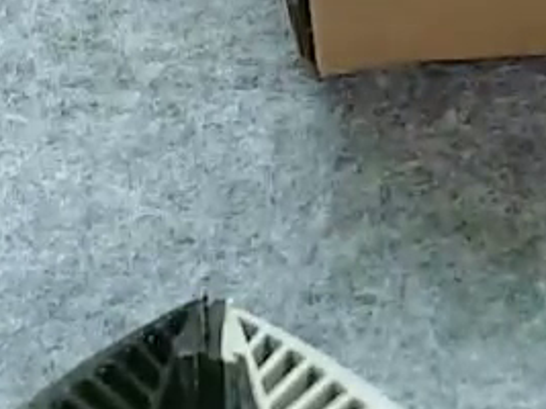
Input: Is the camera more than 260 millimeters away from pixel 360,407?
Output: No
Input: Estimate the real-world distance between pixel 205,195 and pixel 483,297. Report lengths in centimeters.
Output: Somewhere around 4.7 centimeters.
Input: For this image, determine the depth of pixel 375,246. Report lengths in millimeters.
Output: Maybe 147 millimeters.
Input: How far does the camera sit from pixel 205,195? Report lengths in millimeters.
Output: 152 millimeters.
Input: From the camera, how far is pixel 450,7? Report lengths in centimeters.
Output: Approximately 13.5 centimeters.
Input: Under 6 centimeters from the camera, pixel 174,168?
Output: No
